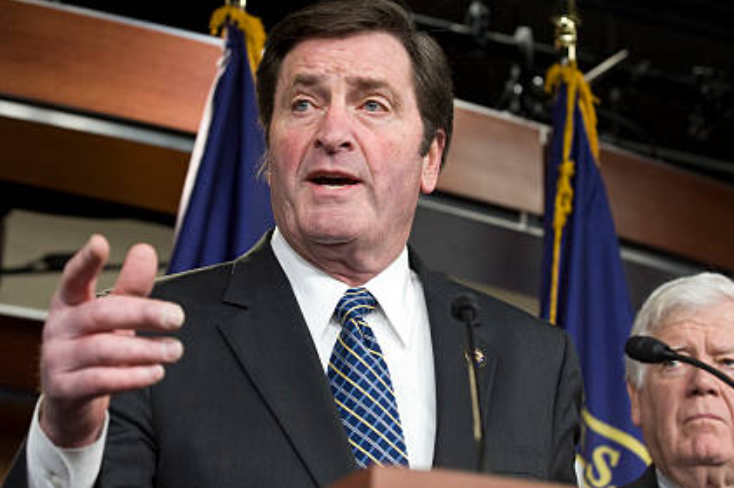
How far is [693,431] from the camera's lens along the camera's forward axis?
249cm

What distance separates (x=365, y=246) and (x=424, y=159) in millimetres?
284

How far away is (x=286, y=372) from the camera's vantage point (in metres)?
1.72

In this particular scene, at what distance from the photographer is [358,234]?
1.90m

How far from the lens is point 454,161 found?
4.76 metres

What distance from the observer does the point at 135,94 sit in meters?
4.29

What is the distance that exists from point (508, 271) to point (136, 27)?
1662 mm

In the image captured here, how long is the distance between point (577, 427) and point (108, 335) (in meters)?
0.88

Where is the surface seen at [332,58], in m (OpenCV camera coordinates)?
(-0.05, -0.28, 2.05)

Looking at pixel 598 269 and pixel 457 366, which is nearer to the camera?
pixel 457 366

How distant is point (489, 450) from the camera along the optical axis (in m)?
1.75

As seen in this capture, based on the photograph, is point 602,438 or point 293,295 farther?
point 602,438

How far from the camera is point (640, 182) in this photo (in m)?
5.26

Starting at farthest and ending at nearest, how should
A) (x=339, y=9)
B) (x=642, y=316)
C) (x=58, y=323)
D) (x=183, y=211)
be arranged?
(x=183, y=211) > (x=642, y=316) > (x=339, y=9) > (x=58, y=323)

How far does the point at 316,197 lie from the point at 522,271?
320cm

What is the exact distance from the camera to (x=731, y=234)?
5473 mm

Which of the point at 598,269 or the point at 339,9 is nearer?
the point at 339,9

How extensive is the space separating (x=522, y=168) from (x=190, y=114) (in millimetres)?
1274

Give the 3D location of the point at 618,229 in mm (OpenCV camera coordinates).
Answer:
(952, -57, 5140)

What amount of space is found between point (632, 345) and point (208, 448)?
0.55 m

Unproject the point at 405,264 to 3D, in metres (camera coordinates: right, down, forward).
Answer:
(0.06, 0.03, 2.00)

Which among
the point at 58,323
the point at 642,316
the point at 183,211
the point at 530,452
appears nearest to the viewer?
the point at 58,323

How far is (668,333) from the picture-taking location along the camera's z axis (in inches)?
102
